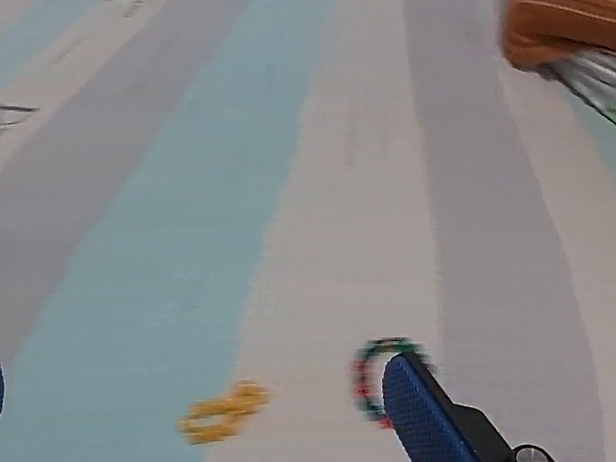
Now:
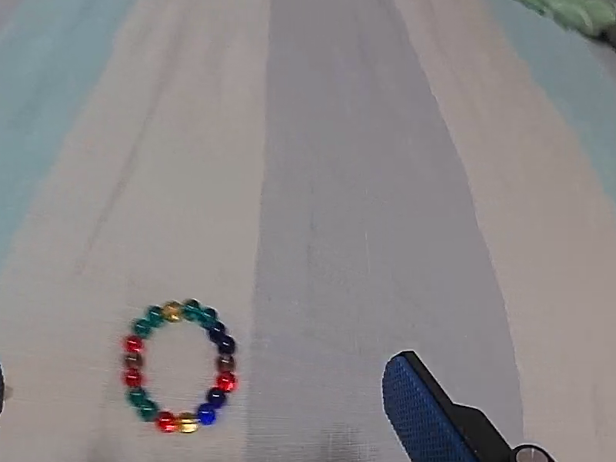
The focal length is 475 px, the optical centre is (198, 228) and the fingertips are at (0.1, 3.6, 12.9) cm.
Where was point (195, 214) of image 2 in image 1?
[394, 275]
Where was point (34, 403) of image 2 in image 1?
[287, 406]
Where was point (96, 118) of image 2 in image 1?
[301, 185]
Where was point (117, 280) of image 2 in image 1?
[343, 319]
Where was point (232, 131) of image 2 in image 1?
[409, 212]
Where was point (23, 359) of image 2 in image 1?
[274, 371]
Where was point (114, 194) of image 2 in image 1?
[331, 252]
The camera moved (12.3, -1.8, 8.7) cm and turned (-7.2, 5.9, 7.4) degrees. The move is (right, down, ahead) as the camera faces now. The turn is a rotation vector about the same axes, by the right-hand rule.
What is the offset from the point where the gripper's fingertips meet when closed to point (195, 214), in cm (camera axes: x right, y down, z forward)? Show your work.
Same point in image 1: (394, 275)
Lens distortion: too large to triangulate
Estimated depth ≈ 28.8 cm
Right of the camera = (x - centre x) · depth / focal length = (195 - 198) · 28.8 / 475 = -0.2 cm
Down from the camera = (y - centre y) · depth / focal length = (214 - 228) · 28.8 / 475 = -0.8 cm
From the fingertips = (right, down, depth) - fingertips = (-0.2, -0.8, 28.8) - (0.1, 3.6, 12.9) = (-0.3, -4.4, 15.9) cm
Between the fingers? no
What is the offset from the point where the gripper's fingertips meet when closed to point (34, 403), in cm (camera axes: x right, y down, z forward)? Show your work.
Same point in image 1: (287, 406)
Lens distortion: too large to triangulate
Estimated depth ≈ 21.8 cm
Right of the camera ≈ -8.2 cm
Down from the camera ≈ 8.9 cm
From the fingertips = (right, down, depth) - fingertips = (-8.2, 8.9, 21.8) - (0.1, 3.6, 12.9) = (-8.3, 5.3, 8.9) cm
Between the fingers? no
